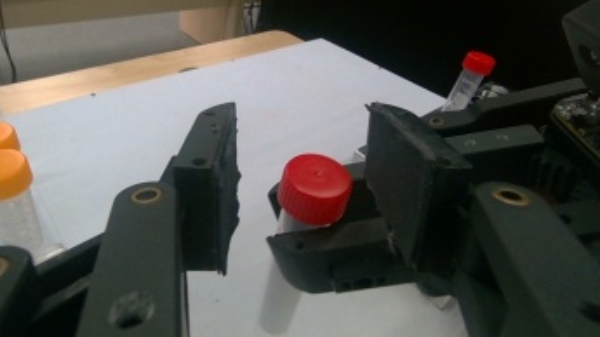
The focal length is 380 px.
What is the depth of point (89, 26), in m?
2.282
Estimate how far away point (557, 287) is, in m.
0.046
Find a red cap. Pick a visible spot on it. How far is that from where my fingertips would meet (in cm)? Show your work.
Where the fingertips would meet: at (297, 135), depth ≈ 11.2 cm
Red cap: at (313, 191), depth ≈ 11.3 cm
Forward = object depth - fingertip depth = 11.3 - 11.2 = 0.1 cm
Right of the fingertips ≈ 0.5 cm
Down from the fingertips ≈ 1.7 cm
Straight-line distance = √(forward² + right² + down²) = √(0.1² + 0.5² + 1.7²) = 1.8 cm
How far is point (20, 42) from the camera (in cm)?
199.7
